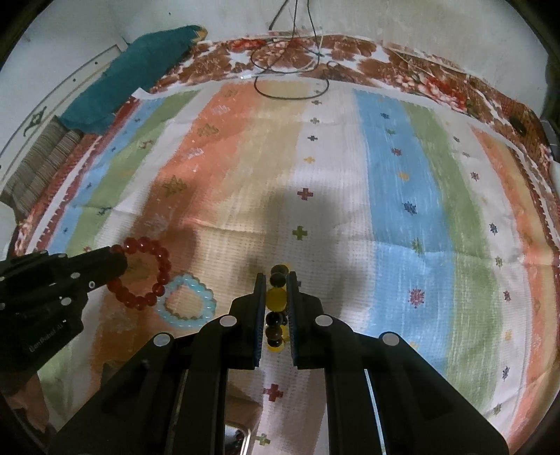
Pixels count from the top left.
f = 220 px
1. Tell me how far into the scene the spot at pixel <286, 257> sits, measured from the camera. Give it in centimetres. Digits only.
22.5
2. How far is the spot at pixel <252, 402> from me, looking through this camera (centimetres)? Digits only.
15.5
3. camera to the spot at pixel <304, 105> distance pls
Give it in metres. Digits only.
0.363
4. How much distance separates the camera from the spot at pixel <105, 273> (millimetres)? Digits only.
107
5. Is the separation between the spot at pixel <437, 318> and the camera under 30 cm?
yes
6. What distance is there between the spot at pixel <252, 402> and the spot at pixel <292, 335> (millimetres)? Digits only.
152
